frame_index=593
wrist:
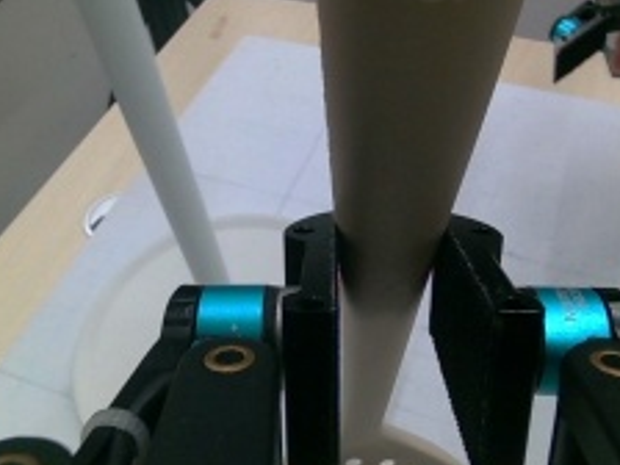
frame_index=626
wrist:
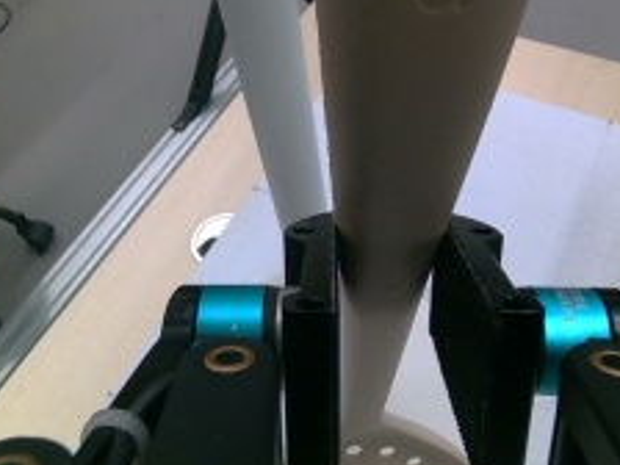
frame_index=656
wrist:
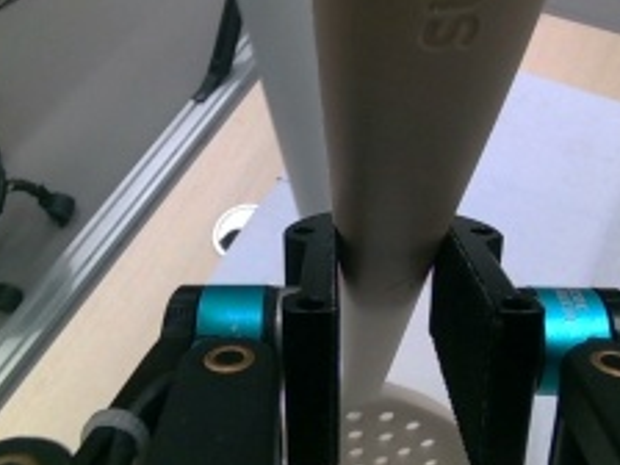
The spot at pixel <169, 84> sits 147.8 cm from the camera.
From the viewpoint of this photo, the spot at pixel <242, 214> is 49.4 cm away.
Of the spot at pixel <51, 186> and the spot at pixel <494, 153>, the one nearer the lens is the spot at pixel <494, 153>.
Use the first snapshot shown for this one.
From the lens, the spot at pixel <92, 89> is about 161.3 cm away.
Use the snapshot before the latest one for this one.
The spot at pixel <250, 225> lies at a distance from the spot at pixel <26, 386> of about 20.8 cm.
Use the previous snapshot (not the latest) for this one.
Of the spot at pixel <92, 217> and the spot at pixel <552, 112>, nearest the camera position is the spot at pixel <552, 112>.
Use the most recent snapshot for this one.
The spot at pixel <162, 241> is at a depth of 50.0 cm.
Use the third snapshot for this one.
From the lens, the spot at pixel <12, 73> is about 156.0 cm away.
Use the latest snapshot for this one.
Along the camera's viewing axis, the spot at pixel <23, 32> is 163.9 cm out.
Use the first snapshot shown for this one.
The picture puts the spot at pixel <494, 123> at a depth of 52.2 cm.
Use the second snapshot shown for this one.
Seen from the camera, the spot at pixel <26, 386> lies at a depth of 45.4 cm.
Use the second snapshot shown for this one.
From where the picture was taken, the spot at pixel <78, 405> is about 43.1 cm away.
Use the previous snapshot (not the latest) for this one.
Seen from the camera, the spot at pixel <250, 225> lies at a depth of 49.9 cm.
